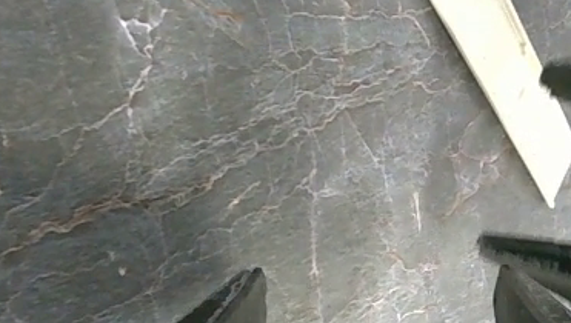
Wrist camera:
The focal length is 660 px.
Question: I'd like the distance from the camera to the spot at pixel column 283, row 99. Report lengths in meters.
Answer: approximately 0.161 m

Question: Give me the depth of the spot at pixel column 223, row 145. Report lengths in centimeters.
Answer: approximately 15.1 cm

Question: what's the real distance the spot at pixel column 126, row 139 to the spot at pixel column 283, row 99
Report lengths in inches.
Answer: approximately 1.6 in

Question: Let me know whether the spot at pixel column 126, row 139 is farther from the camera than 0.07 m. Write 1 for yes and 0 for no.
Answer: 1

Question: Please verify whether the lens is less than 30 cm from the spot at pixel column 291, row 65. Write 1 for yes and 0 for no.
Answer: 1

